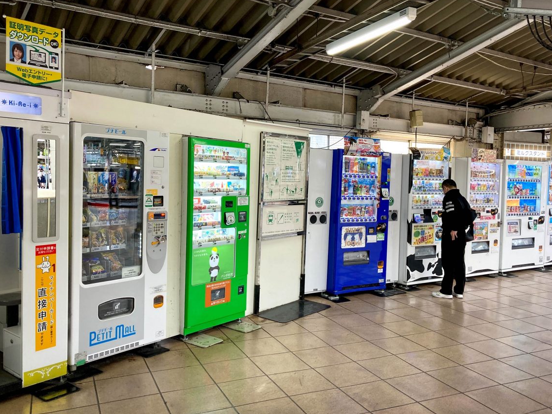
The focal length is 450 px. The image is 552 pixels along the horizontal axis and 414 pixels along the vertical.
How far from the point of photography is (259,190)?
5460mm

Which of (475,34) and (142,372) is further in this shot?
(475,34)

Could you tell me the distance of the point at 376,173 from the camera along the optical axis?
6.78m

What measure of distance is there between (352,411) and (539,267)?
7444 millimetres

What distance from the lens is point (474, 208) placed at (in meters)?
7.90

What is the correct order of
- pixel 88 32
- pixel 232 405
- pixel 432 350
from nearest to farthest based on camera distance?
pixel 232 405 < pixel 432 350 < pixel 88 32

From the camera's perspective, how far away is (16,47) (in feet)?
10.7

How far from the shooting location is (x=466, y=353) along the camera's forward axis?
4.58 m

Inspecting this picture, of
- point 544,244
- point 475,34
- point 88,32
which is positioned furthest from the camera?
point 544,244

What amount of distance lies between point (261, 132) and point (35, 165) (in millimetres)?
2675

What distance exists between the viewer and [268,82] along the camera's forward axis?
25.0ft

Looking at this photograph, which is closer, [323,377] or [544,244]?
[323,377]

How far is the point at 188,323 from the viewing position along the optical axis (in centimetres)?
465

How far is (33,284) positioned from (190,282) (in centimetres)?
153

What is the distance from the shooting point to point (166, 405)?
11.1 ft

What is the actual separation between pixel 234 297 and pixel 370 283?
101 inches

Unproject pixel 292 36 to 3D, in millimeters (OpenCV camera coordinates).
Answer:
(241, -2543, 6784)

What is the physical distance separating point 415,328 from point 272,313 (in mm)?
1719

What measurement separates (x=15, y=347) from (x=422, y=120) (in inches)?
322

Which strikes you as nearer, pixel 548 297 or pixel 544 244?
pixel 548 297

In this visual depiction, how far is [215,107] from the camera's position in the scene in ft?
23.4

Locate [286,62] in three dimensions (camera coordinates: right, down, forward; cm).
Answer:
(17, -227, 711)

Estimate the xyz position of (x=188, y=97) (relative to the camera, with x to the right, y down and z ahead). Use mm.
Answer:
(-1320, -1655, 6864)
